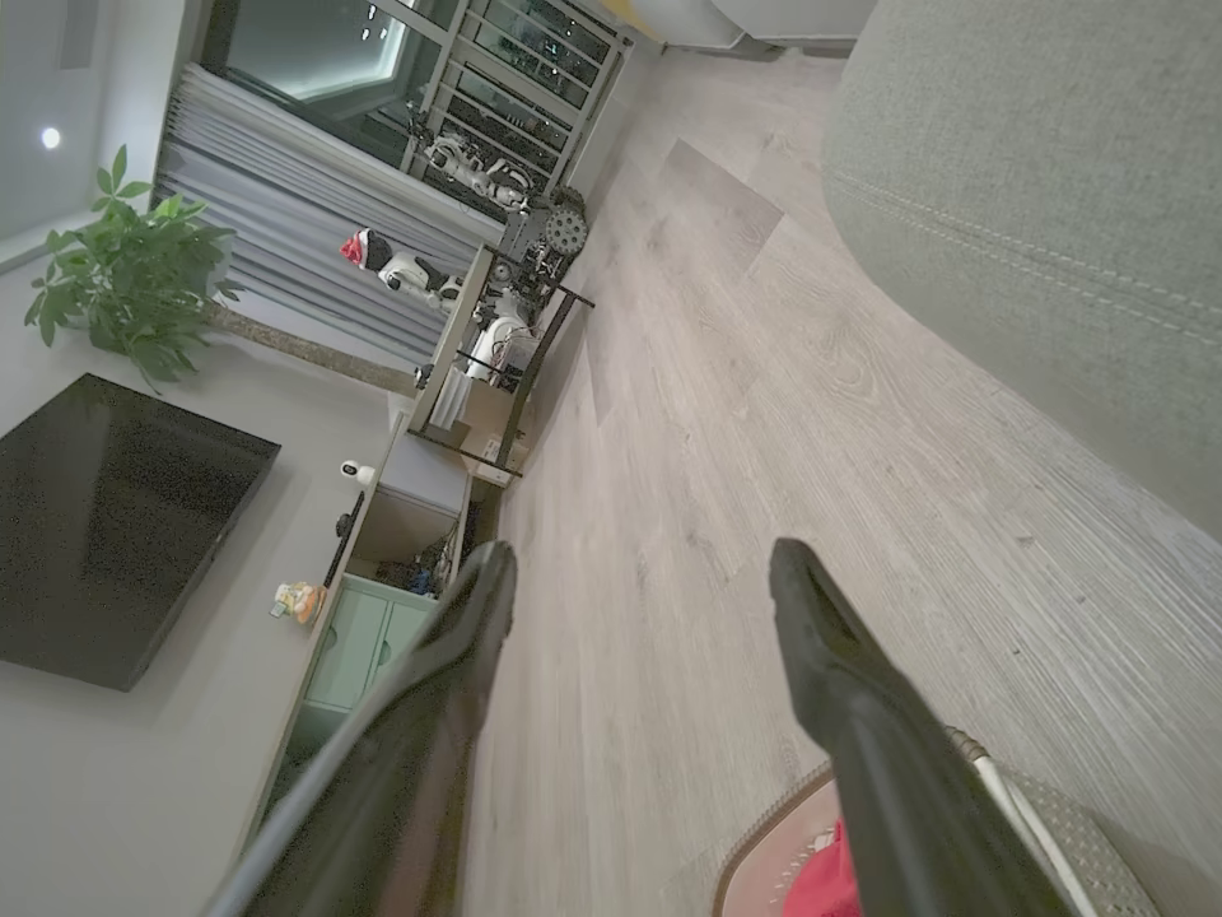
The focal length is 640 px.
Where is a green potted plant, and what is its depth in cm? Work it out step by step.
Position in the image: (130, 275)
Opposite edges: (55, 229), (211, 310)
Span in the image = √((211 − 55)² + (310 − 229)²) = 176 px
Real span ≈ 85.0 cm
Depth = focal length × real span ÷ span in the image = 640 × 85.0 ÷ 176 = 309.1 cm
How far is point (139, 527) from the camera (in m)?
2.130
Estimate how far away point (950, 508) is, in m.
0.661
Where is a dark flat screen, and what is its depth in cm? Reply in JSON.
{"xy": [52, 522], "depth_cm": 200.0}
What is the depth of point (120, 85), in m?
3.156
